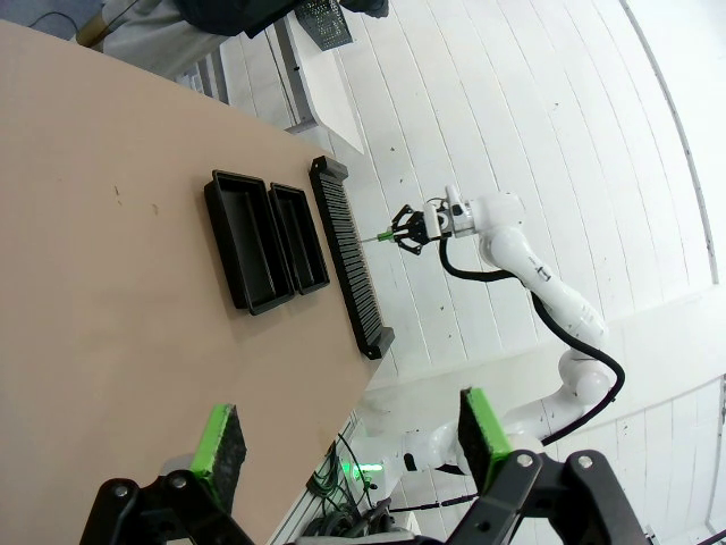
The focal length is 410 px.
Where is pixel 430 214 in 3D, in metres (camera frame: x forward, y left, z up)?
(0.902, -0.153, 0.143)

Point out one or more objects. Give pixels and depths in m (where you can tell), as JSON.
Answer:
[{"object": "BCB", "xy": [382, 236]}, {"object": "rack", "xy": [349, 267], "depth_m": 0.948}, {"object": "table", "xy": [114, 284], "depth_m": 0.321}]

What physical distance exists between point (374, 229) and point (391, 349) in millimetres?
628

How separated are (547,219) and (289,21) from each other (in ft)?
4.885

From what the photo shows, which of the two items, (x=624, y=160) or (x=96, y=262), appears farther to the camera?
(x=624, y=160)

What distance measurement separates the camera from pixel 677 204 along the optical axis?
1664 millimetres

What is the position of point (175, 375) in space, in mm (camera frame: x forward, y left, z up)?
(367, 183, -95)

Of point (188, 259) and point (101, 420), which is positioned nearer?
point (101, 420)

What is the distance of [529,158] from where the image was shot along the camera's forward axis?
6.260ft

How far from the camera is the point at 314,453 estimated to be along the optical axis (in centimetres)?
58.9

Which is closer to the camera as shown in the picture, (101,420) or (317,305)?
(101,420)

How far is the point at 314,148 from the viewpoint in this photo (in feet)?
3.256

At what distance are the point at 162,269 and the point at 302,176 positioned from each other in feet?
1.663

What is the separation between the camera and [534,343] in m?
1.922

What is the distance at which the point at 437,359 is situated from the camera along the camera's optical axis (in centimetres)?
206.7

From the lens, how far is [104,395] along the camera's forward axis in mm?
279

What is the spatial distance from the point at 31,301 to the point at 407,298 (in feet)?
6.272

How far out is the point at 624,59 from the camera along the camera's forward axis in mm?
1653
